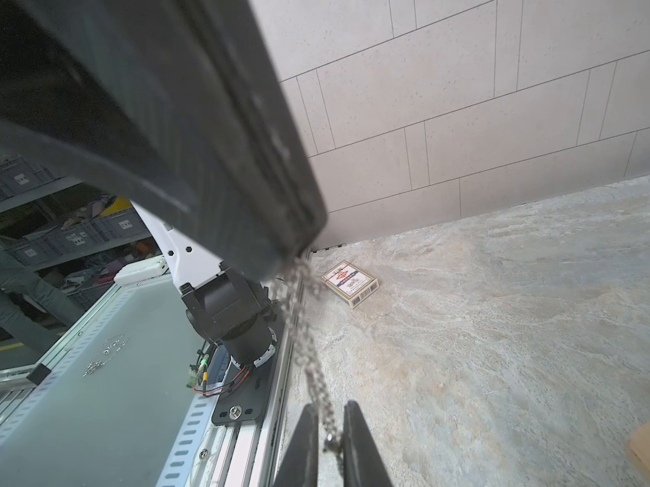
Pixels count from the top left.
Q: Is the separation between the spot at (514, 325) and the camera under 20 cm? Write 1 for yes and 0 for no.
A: 0
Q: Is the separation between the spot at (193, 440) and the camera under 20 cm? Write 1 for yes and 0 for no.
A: 0
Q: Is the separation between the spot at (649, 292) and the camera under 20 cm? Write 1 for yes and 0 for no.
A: 0
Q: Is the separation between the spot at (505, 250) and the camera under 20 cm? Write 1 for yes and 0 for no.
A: 0
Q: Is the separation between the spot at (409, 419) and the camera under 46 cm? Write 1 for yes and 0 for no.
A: 1
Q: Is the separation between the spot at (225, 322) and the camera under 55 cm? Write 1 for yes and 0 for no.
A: 1
